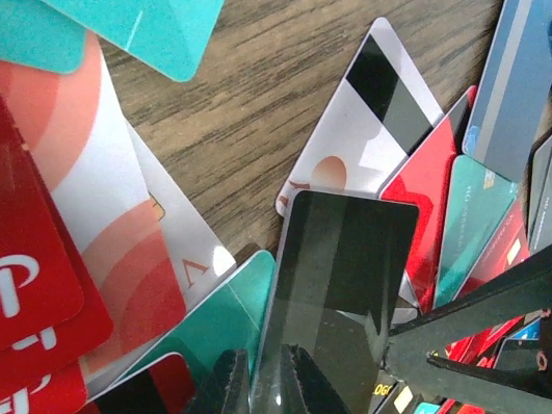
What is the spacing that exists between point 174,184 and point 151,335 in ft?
0.10

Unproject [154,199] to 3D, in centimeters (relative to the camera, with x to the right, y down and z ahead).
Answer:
(-2.2, -0.1, 7.4)

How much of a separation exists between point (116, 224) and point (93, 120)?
0.70 inches

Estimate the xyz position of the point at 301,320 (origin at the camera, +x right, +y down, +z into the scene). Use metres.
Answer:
(0.007, 0.030, 0.105)

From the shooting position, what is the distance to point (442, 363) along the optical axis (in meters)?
0.14

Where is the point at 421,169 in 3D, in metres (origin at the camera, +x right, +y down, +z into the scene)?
(0.044, -0.011, 0.125)

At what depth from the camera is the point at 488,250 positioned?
168 millimetres

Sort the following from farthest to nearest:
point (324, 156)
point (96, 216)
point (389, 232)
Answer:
point (389, 232)
point (324, 156)
point (96, 216)

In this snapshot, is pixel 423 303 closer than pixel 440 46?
No

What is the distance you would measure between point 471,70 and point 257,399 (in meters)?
0.12

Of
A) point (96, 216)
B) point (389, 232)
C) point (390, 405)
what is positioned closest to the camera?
point (96, 216)

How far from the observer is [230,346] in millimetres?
93

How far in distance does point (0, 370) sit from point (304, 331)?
0.07 m

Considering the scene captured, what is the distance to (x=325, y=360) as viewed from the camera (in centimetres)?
11.6

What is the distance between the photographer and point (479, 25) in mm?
127

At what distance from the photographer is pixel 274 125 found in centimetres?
8.8

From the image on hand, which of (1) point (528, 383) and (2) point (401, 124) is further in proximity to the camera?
(1) point (528, 383)

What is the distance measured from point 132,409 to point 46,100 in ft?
0.20

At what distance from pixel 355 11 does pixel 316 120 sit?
2.6 centimetres

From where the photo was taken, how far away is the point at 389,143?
0.370ft

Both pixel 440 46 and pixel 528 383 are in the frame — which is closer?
pixel 440 46

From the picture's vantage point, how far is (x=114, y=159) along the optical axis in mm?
67

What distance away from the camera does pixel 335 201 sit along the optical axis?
103 mm
